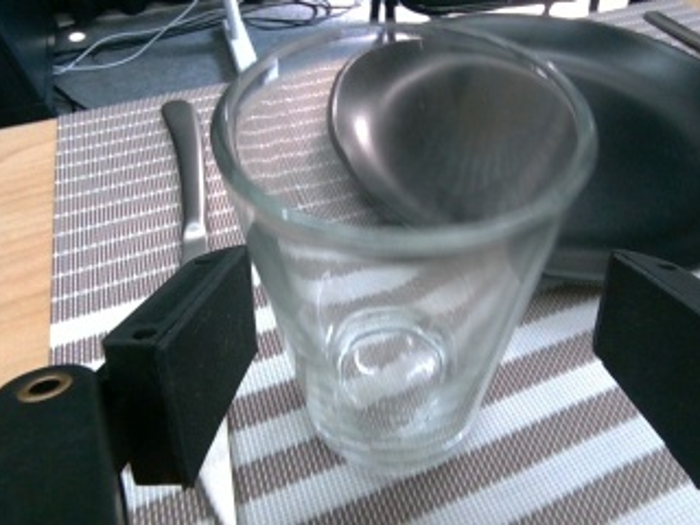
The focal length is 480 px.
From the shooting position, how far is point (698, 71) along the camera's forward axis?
9.36 inches

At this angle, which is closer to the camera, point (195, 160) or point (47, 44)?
point (195, 160)

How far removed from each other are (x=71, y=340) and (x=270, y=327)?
0.074 m

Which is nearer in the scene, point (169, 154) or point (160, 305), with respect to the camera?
point (160, 305)

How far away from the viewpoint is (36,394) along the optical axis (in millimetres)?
66

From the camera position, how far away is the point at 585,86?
260mm

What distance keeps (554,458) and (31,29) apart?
5.509 feet

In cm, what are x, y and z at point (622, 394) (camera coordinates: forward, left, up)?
(15.7, -9.4, -4.6)

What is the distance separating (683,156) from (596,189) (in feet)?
0.172

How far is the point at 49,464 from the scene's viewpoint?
0.053 m

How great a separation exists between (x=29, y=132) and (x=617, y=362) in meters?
0.307

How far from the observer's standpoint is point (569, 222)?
20.1cm

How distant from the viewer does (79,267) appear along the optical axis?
20.7 cm

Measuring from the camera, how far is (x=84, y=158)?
0.255m

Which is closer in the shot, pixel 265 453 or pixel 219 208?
pixel 265 453

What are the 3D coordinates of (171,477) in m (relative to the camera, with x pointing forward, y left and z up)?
(0.074, 0.027, -0.033)

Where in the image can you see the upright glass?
(401, 252)

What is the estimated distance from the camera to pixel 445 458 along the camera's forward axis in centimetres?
14.8
